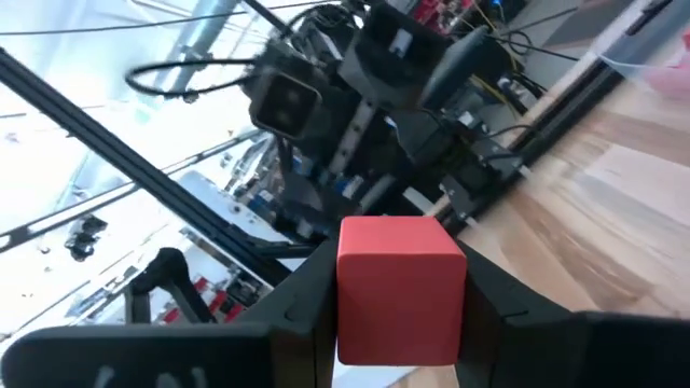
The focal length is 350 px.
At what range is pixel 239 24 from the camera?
3956 mm

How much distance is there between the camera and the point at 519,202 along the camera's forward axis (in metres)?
0.484

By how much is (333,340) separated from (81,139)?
70.8cm

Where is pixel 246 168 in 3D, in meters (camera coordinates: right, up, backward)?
(-1.365, 0.374, -4.561)

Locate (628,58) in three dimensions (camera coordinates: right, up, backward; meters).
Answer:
(0.343, 0.171, -0.425)

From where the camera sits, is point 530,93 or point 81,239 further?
point 81,239

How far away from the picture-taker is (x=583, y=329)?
0.143 ft

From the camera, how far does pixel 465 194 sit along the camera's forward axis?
0.589 m

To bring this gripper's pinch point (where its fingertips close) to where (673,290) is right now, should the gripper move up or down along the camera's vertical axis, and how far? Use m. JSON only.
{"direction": "down", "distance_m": 0.047}

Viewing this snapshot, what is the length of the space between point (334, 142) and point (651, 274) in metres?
0.263

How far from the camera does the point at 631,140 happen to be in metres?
0.378

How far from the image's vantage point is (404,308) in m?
0.078

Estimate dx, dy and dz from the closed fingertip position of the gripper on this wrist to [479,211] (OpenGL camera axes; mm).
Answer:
(190, -4, -432)

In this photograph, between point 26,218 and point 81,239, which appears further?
point 81,239

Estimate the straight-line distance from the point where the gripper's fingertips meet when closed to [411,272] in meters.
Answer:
0.032

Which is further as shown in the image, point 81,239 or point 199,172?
point 199,172

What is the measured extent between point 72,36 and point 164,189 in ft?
11.327

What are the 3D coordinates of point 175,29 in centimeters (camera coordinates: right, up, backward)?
(-189.4, 181.1, -372.3)

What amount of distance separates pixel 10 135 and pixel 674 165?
12.754 ft

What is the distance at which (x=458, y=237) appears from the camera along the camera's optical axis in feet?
1.836

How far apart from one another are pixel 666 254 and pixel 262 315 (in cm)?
32.9

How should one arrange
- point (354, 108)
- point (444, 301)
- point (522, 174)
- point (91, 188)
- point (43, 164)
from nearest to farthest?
point (444, 301) < point (354, 108) < point (522, 174) < point (43, 164) < point (91, 188)

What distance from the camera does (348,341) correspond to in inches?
3.14

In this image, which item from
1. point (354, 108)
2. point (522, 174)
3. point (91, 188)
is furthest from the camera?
point (91, 188)

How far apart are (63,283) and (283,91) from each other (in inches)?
174.63

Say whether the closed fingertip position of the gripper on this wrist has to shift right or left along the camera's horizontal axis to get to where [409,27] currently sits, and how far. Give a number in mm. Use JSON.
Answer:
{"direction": "right", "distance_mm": 30}

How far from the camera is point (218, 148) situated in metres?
4.357
